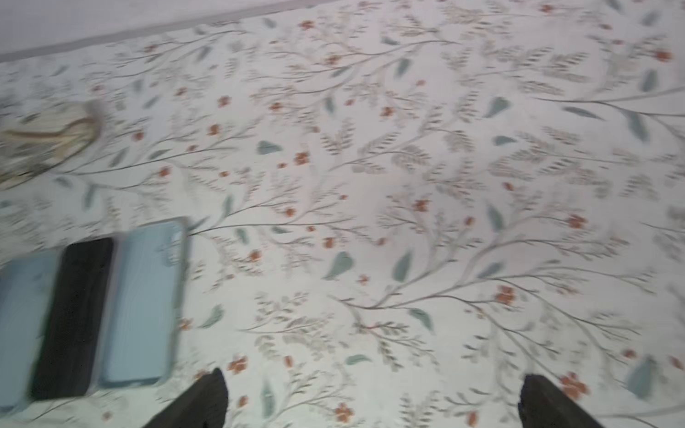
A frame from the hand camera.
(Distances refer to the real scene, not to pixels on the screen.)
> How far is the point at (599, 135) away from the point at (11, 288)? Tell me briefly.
About 63.7 cm, straight-line.
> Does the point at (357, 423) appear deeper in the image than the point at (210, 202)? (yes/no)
no
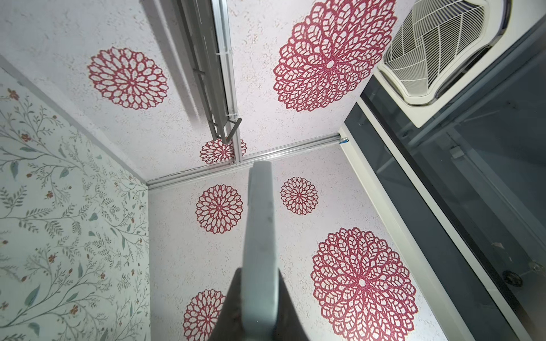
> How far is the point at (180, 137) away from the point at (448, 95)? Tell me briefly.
About 190.8 cm, straight-line.
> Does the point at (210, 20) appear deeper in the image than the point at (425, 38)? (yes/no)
no
